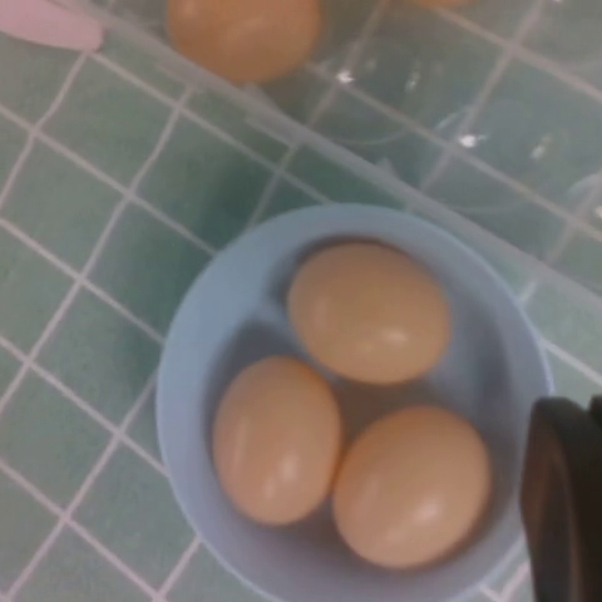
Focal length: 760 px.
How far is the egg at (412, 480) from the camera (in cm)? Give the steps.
True span ≈ 4.7 cm
Opposite edges: (412, 406), (412, 566)
Span in pixels = 566 - 406 = 160 px
Distance = focal length × true span / span in pixels = 760 × 4.7 / 160 = 22.3 cm
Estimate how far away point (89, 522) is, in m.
0.30
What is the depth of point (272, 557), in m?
0.24
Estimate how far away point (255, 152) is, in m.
0.29
